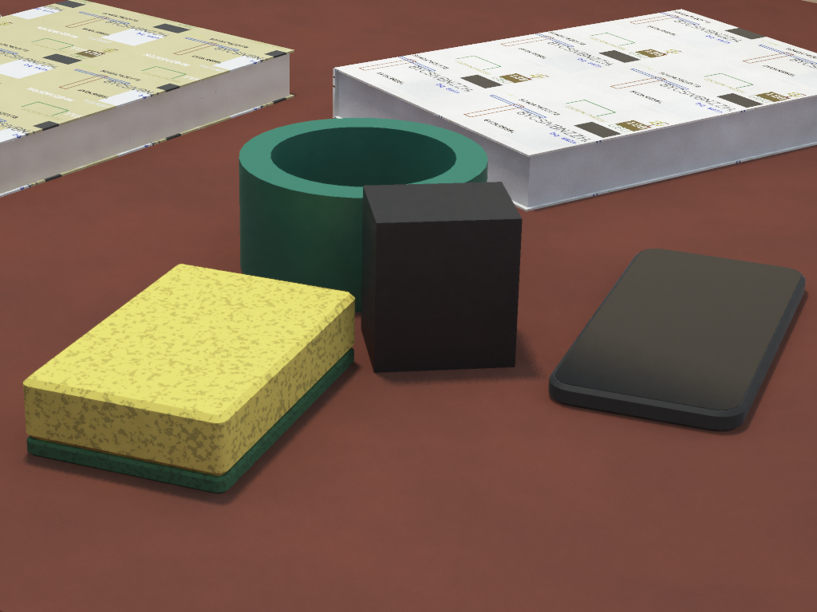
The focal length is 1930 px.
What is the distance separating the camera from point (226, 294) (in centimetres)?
70.3

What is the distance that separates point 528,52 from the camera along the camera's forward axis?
1.015m

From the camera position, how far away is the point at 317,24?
1160 mm

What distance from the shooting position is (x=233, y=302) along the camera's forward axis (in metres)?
0.696

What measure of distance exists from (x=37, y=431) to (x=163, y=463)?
4.6 cm

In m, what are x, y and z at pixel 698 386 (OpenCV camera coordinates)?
(0.103, 0.029, 0.686)

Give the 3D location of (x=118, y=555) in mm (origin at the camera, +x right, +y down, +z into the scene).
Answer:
(-88, 76, 586)

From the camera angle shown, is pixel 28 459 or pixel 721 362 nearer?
pixel 28 459

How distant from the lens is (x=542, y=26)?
1.167 meters

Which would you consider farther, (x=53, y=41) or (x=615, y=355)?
(x=53, y=41)

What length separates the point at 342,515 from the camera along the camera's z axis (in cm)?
61.2

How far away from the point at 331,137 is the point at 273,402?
204 mm

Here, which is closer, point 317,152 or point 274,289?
point 274,289

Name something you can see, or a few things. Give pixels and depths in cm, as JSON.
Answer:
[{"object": "phone", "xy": [680, 340], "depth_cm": 72.3}, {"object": "book", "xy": [601, 102], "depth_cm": 93.6}]

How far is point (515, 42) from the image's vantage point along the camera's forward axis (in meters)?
1.032

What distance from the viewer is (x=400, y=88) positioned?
949 mm

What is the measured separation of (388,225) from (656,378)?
110 millimetres

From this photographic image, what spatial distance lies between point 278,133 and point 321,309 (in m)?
0.143
